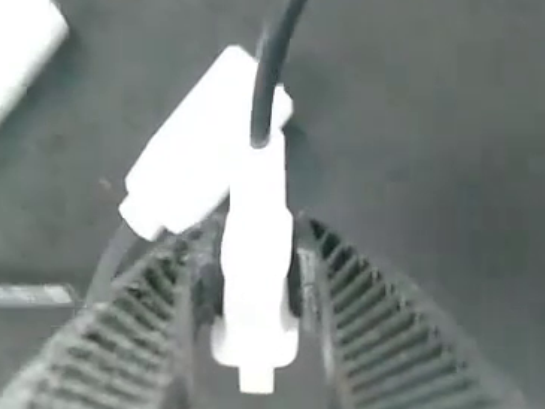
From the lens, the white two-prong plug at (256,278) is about 12.1cm away.
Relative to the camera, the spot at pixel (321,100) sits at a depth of 21.1cm.
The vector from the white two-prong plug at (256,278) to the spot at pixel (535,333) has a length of 12.3cm.
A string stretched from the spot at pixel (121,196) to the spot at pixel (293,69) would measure 6.6cm.
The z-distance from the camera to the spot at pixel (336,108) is 21.1cm.
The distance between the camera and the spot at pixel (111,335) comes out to 10.0cm.
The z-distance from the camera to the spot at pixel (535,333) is 20.8cm.
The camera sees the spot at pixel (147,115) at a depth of 20.9cm.
